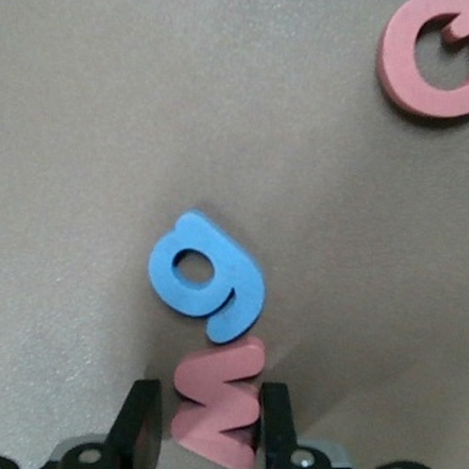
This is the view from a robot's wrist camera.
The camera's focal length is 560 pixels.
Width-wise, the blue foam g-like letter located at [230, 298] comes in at 3.3 cm.
